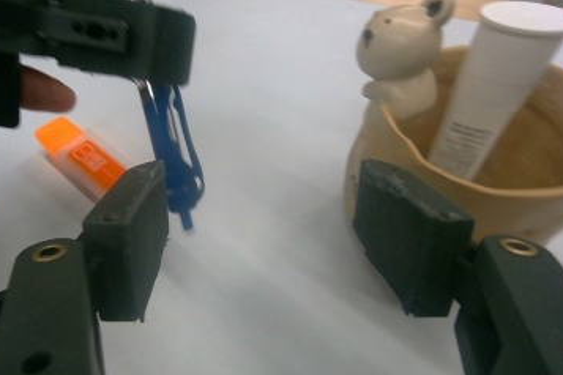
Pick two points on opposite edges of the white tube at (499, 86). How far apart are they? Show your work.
Real span ~ 2.4 cm
Opposite edges: (462, 62), (523, 101)
Span in the image = sqrt((523 - 462)**2 + (101 - 62)**2) = 72 px
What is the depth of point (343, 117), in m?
0.24
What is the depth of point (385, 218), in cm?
8.7
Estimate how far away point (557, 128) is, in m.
0.12
